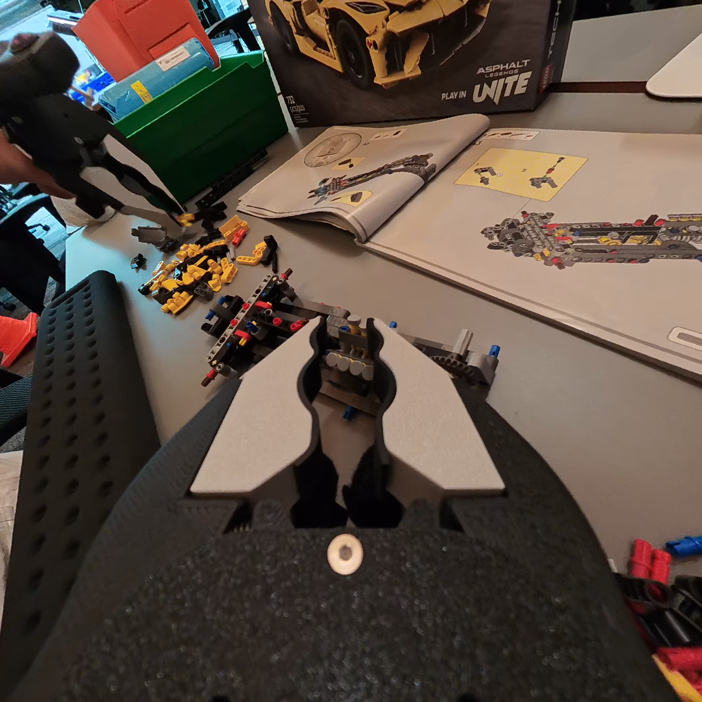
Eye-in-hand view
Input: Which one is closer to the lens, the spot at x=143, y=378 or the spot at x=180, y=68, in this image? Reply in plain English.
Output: Between the spot at x=143, y=378 and the spot at x=180, y=68, the lens is nearest to the spot at x=143, y=378.
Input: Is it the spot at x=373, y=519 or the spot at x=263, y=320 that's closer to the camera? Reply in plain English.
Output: Looking at the spot at x=373, y=519 and the spot at x=263, y=320, the camera sits closer to the spot at x=373, y=519.
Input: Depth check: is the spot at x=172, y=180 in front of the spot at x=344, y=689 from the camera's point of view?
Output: no
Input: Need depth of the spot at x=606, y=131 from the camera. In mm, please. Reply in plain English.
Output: The spot at x=606, y=131 has a depth from the camera of 249 mm.
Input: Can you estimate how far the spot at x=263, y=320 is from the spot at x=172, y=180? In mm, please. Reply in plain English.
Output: The spot at x=263, y=320 lies at a distance from the spot at x=172, y=180 of about 409 mm.
